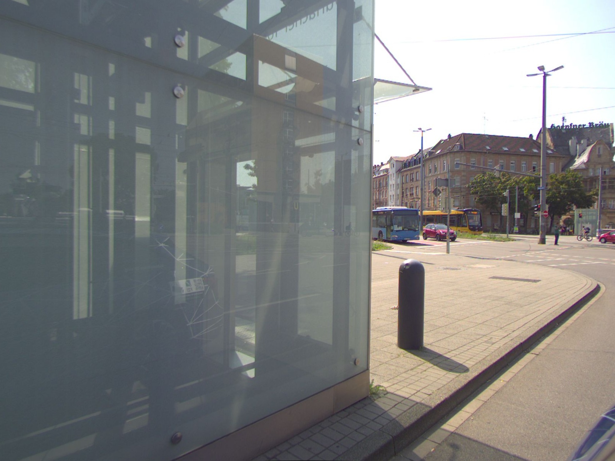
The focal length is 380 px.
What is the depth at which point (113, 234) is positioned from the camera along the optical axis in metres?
1.73

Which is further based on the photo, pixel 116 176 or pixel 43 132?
pixel 116 176

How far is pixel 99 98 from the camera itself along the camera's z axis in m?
1.66

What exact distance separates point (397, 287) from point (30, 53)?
844 cm

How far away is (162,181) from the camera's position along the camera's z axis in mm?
1889

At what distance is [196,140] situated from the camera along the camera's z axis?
200 centimetres

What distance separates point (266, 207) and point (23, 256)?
125cm

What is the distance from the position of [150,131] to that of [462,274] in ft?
36.7

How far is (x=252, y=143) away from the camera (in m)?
2.27

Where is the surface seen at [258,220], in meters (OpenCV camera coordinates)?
(-0.30, -0.06, 2.31)

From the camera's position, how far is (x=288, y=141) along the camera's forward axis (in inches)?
96.8

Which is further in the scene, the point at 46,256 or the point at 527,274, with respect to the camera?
the point at 527,274

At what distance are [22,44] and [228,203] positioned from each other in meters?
1.10

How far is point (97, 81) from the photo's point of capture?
1641 millimetres

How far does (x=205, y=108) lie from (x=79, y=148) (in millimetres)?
647

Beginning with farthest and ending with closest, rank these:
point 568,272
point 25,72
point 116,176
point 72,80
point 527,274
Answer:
point 568,272 > point 527,274 > point 116,176 > point 72,80 > point 25,72

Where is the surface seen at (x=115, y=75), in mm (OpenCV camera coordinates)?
(-850, -660, 1677)

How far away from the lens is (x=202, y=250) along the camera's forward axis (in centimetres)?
203

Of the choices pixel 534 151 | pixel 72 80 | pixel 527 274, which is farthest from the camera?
pixel 534 151

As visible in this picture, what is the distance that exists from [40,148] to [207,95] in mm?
794

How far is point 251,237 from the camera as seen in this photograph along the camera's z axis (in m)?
2.25

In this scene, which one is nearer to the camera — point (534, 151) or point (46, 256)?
point (46, 256)

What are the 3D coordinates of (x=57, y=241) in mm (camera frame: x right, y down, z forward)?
(-1015, 42, 1547)
